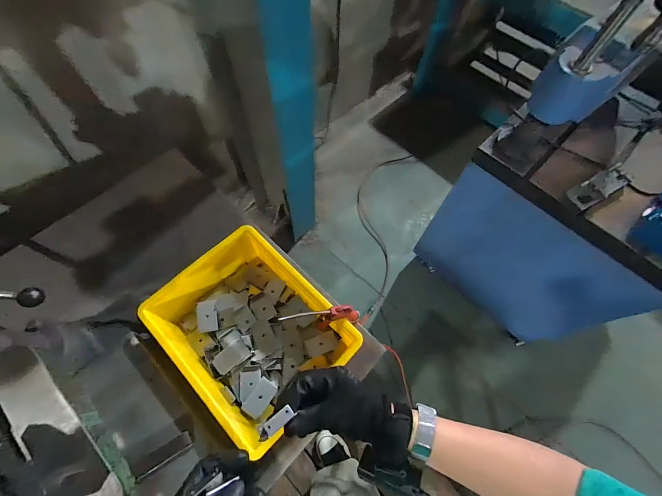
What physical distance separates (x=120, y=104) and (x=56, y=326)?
73.5cm

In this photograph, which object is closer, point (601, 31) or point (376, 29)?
point (601, 31)

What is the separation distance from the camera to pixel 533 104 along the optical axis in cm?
73.8

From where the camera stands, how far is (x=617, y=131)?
896mm

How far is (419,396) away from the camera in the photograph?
129.3cm

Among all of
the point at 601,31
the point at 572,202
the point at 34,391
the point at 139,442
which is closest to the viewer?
the point at 34,391

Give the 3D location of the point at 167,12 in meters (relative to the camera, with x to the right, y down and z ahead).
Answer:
(-0.448, -0.646, 0.824)

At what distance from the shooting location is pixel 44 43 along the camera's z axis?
2.509 feet

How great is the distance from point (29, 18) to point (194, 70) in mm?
409

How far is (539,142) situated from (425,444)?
2.579ft

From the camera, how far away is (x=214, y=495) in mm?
287

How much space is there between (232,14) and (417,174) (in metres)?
1.099

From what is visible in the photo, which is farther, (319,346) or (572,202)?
(572,202)

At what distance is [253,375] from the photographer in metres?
0.582

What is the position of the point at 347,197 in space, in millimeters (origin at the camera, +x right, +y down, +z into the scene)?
(92, -280, 1656)

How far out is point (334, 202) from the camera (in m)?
1.683

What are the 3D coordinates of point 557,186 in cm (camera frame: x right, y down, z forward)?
(67.8, -18.5, 90.3)

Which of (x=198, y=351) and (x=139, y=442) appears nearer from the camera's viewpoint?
(x=139, y=442)

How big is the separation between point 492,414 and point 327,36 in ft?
5.827

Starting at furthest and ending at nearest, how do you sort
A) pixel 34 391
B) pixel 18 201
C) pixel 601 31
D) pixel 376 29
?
pixel 376 29 → pixel 18 201 → pixel 601 31 → pixel 34 391

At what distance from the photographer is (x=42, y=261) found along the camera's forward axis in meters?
0.662

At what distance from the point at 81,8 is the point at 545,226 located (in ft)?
4.505

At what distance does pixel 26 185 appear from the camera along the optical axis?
36.97 inches
